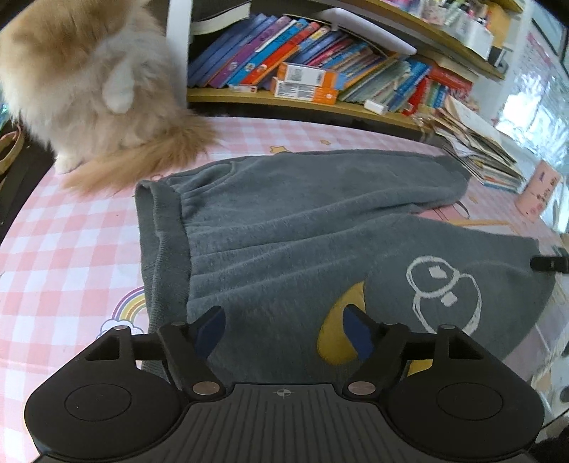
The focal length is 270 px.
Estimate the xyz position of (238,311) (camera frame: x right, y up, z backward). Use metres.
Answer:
(-0.033, -0.045, -0.181)

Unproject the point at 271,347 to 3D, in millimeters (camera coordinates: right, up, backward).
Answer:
(-9, -67, -170)

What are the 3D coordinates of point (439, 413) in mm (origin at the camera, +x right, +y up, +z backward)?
(36, -39, -45)

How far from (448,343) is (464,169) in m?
0.574

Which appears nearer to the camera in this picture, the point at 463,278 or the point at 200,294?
the point at 200,294

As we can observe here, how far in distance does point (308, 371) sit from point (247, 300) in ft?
0.220

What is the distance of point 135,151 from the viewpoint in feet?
0.973

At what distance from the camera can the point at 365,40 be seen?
47.7 centimetres

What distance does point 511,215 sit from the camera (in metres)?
0.462

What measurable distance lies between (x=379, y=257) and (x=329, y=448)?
227 mm

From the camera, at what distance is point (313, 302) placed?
20.1 cm

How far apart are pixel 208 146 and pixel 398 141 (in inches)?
18.04

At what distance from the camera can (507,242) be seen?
340mm

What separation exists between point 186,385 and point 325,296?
0.158m

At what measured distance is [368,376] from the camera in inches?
2.55

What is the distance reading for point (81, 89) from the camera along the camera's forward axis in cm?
19.6

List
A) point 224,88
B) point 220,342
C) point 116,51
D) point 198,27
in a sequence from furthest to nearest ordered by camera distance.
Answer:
point 224,88
point 198,27
point 116,51
point 220,342

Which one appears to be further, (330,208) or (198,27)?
(198,27)

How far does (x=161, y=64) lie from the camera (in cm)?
28.9

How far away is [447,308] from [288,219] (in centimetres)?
18.5

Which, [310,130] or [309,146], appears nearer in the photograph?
[309,146]

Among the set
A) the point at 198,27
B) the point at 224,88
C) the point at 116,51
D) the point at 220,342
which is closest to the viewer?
the point at 220,342

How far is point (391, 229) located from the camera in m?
0.273
